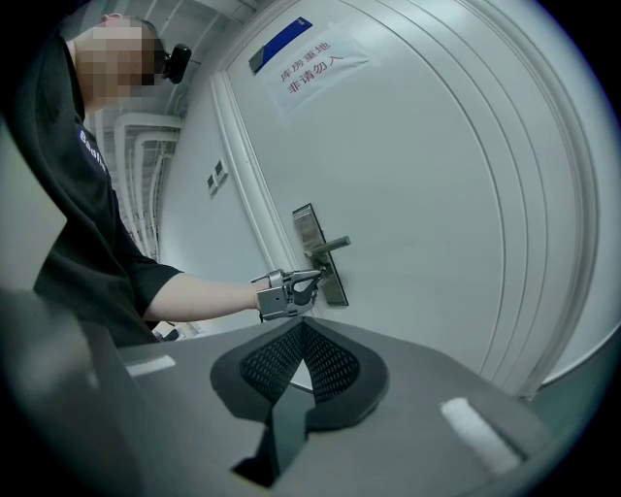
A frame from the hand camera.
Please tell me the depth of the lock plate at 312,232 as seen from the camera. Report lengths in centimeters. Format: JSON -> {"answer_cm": 42.4}
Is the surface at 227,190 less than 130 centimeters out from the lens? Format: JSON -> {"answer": true}
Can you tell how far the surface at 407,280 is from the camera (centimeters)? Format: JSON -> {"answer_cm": 33.3}
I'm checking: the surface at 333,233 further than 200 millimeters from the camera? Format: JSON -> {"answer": true}
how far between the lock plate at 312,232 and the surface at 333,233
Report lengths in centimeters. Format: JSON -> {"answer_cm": 6.0}
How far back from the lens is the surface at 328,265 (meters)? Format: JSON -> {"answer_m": 0.430}
